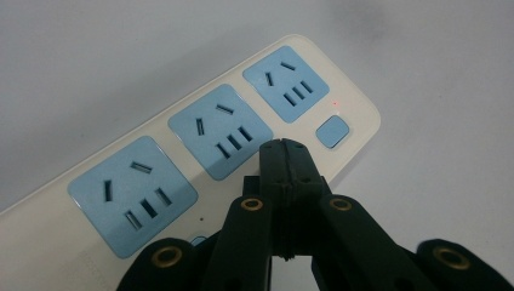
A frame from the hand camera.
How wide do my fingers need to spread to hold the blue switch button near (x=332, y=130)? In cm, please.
That'd be about 1.2 centimeters.
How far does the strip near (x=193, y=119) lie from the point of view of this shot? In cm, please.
It's about 11.2 centimeters away.
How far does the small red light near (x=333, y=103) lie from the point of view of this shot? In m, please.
I'd estimate 0.133 meters.
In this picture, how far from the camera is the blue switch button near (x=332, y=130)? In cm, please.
Maybe 12.7 centimeters.
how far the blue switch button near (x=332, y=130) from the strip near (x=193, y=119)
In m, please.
Looks like 0.065 meters.
